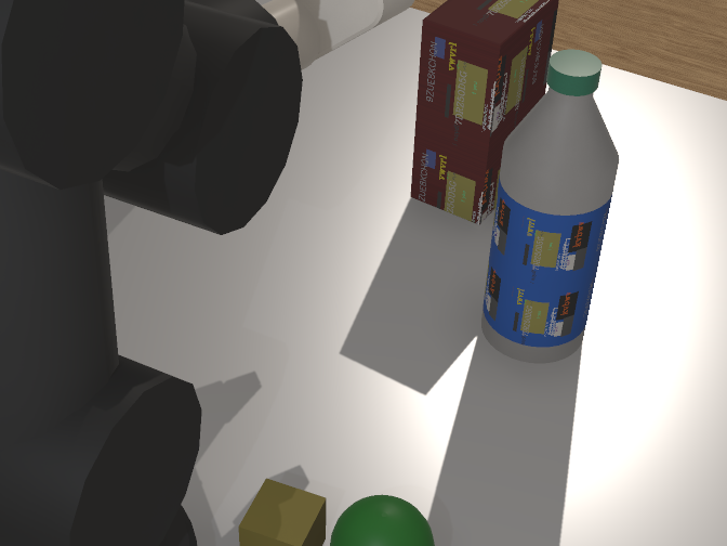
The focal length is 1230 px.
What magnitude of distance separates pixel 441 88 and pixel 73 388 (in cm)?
43.6

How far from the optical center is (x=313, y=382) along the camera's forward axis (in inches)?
31.57

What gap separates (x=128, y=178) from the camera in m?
0.60

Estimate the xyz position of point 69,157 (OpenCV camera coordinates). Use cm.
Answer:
(-10.4, -4.1, 43.4)

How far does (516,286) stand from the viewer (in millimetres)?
787

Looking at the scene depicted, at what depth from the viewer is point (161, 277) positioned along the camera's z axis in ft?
2.87

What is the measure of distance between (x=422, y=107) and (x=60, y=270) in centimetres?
45.9

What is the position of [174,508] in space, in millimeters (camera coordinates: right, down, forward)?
(-94, 118, 615)

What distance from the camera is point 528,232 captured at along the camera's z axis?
75.6cm

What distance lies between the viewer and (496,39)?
83.6 centimetres

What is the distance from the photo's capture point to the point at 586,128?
2.370 feet

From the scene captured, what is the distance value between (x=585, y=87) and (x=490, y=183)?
216mm

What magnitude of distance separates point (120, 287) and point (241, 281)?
0.281 feet

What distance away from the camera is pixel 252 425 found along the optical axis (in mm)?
772

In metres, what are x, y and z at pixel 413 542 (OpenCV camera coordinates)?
(0.026, 0.141, 0.648)

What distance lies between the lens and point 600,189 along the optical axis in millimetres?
737

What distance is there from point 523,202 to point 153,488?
0.961 ft
